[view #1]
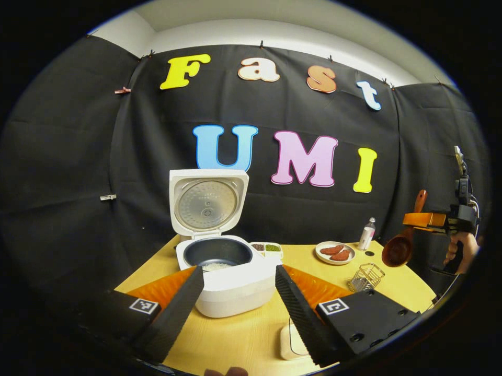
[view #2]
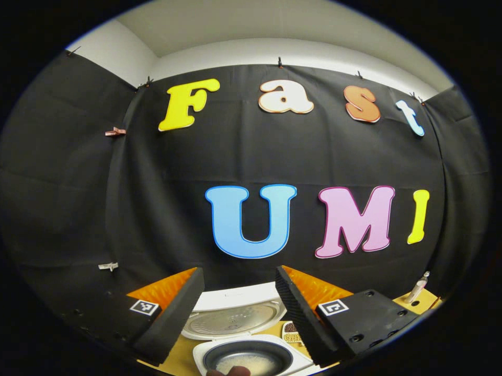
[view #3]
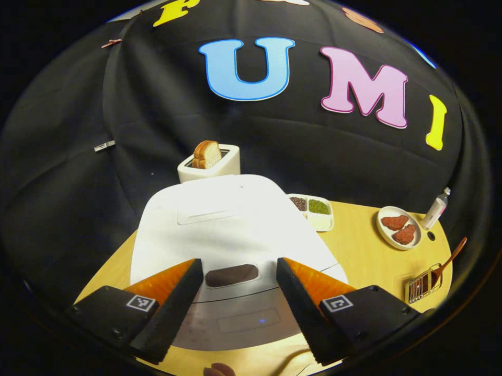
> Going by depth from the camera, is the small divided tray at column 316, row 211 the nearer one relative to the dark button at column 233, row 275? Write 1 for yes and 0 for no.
0
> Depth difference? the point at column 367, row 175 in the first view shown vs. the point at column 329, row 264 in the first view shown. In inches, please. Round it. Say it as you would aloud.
eight inches
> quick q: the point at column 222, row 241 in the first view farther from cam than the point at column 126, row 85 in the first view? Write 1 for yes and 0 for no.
0
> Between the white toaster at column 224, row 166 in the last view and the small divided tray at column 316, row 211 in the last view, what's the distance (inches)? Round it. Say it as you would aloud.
twelve inches
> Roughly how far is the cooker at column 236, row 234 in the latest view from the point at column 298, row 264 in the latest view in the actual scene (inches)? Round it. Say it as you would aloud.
three inches
